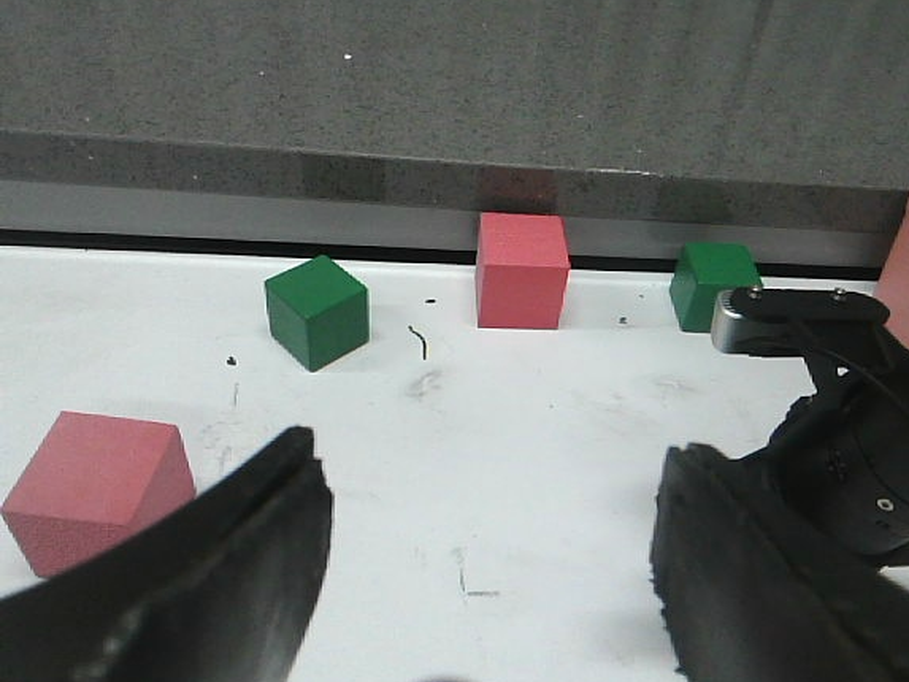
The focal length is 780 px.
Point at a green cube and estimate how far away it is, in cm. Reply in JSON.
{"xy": [319, 319], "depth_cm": 49.2}
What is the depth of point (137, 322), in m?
0.532
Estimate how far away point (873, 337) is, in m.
0.337
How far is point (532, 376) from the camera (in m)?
0.534
